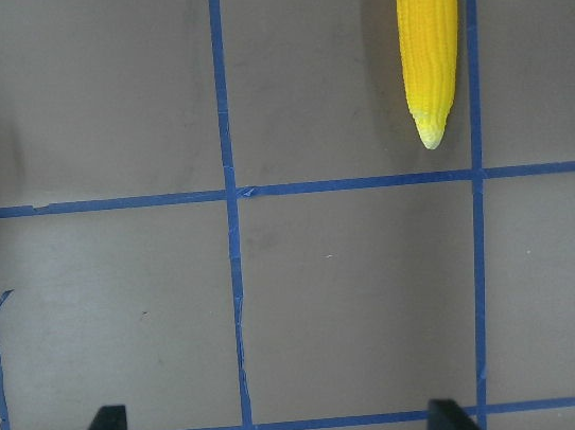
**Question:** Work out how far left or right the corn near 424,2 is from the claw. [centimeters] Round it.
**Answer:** 14 centimeters right

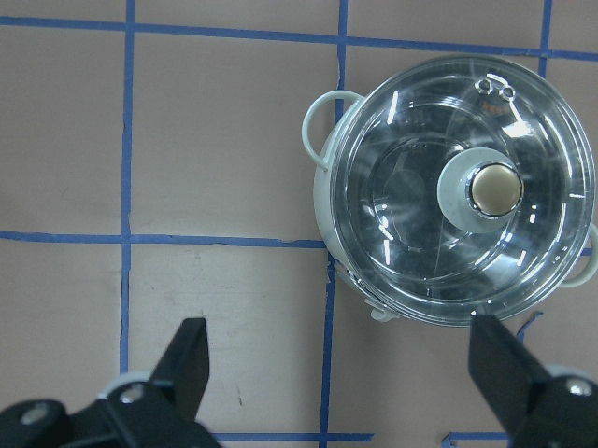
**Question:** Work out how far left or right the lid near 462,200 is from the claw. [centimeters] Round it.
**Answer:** 10 centimeters right

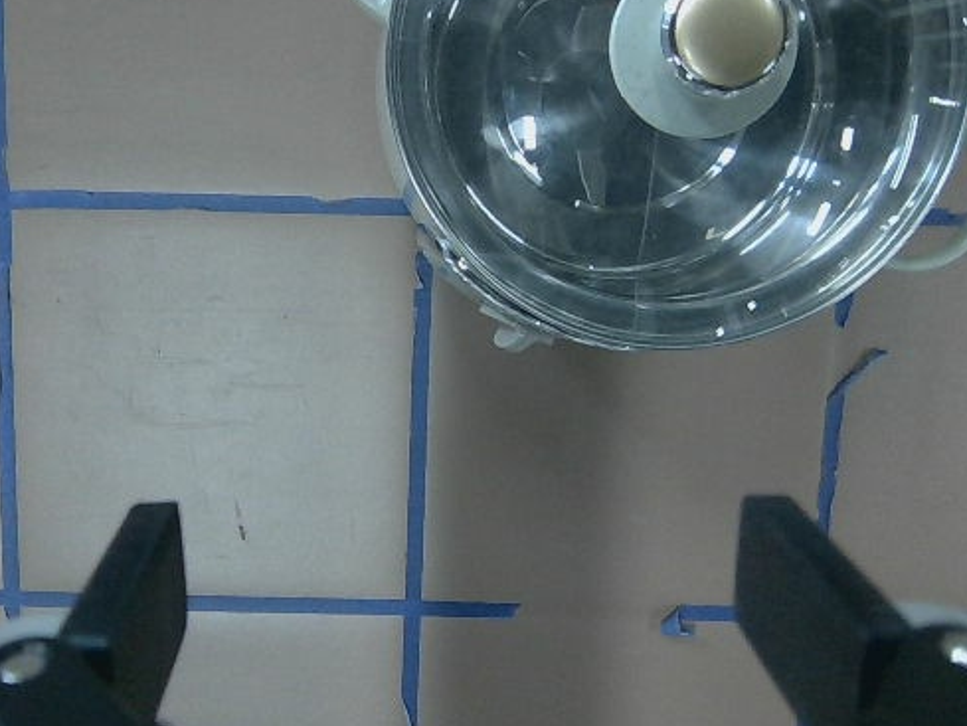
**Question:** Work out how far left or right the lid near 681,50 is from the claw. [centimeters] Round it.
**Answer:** 8 centimeters right

